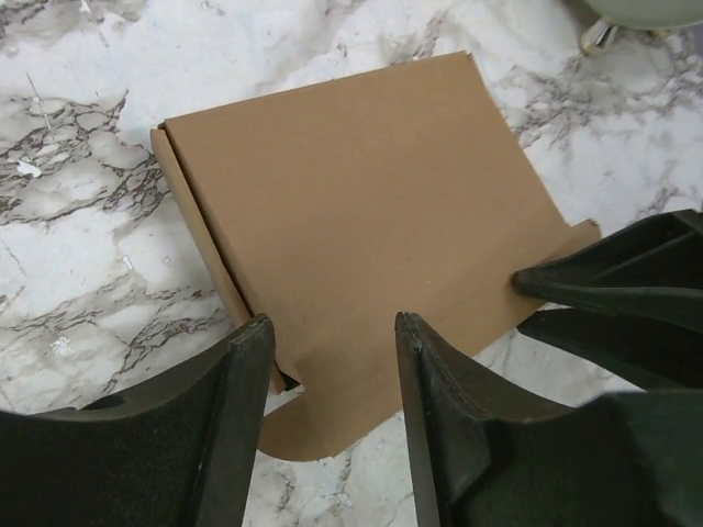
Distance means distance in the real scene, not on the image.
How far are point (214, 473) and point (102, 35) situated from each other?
22.1cm

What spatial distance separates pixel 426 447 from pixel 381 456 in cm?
16.7

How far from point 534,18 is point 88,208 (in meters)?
0.369

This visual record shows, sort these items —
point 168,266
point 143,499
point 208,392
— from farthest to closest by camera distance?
point 168,266, point 208,392, point 143,499

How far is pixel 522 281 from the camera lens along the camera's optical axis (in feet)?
0.734

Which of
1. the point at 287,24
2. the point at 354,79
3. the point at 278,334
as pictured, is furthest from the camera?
the point at 287,24

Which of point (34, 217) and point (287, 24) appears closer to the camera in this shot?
point (34, 217)

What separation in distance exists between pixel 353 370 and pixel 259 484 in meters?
0.082

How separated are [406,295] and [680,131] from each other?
0.423m

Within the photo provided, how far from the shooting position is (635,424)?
0.106 ft

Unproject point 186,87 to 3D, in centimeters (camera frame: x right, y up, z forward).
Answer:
(-8.9, 9.5, 22.4)

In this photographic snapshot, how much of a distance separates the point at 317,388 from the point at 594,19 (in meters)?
0.431

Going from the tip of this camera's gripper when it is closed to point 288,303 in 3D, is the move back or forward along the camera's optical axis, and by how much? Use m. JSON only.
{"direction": "forward", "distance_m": 0.040}

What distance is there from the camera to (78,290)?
0.191m

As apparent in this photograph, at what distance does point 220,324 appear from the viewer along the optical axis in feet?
0.710

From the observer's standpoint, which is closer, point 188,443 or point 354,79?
point 188,443

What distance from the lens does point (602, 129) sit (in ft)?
1.259

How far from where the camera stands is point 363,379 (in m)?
0.191

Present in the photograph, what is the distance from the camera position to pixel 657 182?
0.412 meters

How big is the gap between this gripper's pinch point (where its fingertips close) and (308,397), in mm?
50

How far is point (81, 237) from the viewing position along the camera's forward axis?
19.4cm

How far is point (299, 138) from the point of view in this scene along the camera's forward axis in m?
0.209

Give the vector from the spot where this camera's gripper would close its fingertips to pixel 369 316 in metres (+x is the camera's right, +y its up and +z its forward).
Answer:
(0.014, -0.004, 0.051)

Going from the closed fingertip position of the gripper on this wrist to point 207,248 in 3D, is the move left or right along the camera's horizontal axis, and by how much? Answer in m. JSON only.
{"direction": "left", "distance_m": 0.057}

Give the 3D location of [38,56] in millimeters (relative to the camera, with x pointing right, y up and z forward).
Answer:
(-146, 98, 196)

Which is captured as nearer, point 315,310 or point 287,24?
point 315,310

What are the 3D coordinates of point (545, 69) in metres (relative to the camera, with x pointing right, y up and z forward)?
(0.159, 0.168, 0.358)
